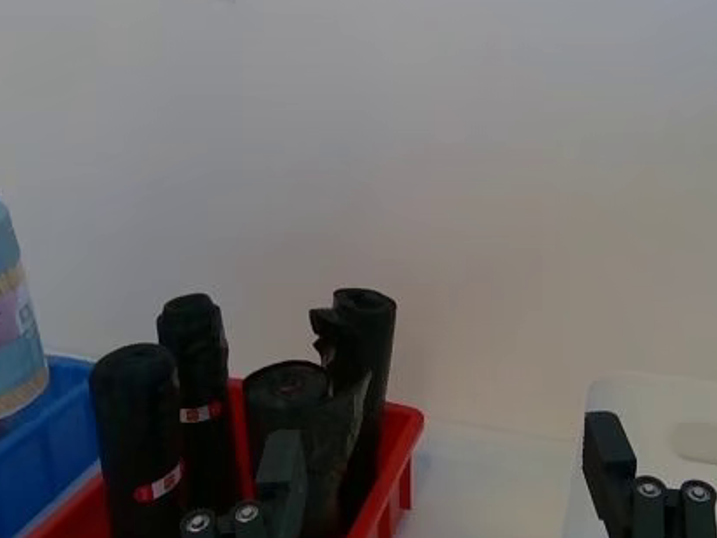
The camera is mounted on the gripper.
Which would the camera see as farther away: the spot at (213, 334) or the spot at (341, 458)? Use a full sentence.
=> Depth comparison of the spot at (213, 334) and the spot at (341, 458): the farther is the spot at (213, 334).
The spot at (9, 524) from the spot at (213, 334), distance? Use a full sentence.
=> distance from the spot at (9, 524) to the spot at (213, 334) is roughly 19.6 cm
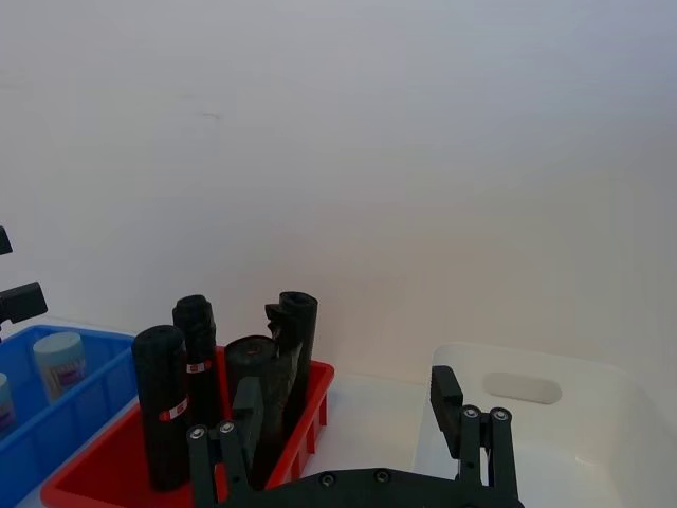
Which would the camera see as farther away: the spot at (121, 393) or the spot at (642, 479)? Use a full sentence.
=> Depth comparison of the spot at (121, 393) and the spot at (642, 479): the farther is the spot at (121, 393).
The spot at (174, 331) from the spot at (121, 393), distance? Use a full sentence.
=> distance from the spot at (174, 331) to the spot at (121, 393) is roughly 20.7 cm
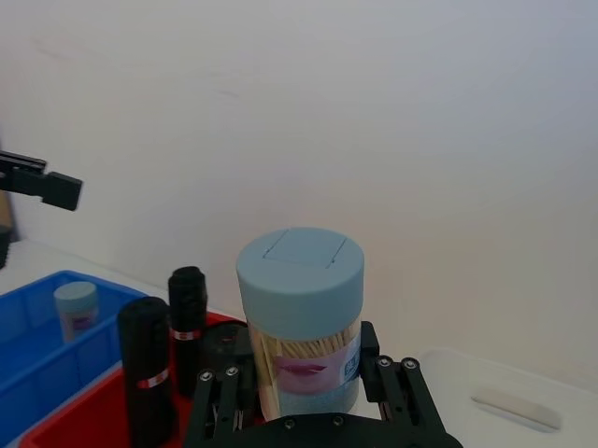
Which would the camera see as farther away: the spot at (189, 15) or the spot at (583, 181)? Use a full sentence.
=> Depth comparison of the spot at (189, 15) and the spot at (583, 181): the farther is the spot at (189, 15).
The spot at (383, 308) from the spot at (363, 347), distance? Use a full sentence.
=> distance from the spot at (383, 308) to the spot at (363, 347) is roughly 37.5 cm
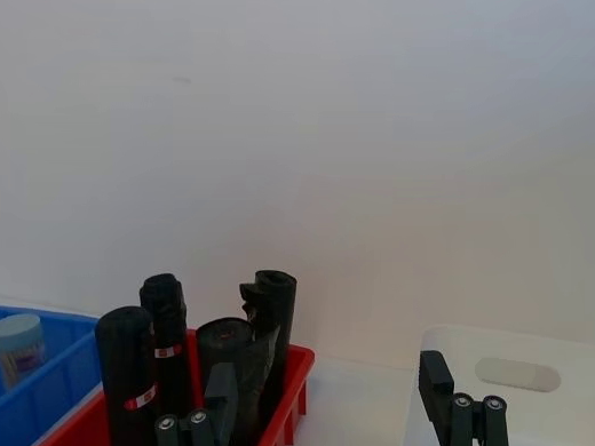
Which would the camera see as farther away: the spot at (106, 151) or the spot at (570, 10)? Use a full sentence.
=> Depth comparison of the spot at (106, 151) and the spot at (570, 10): the farther is the spot at (106, 151).
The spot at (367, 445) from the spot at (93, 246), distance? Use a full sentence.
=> distance from the spot at (367, 445) to the spot at (93, 246) is roughly 48.0 cm
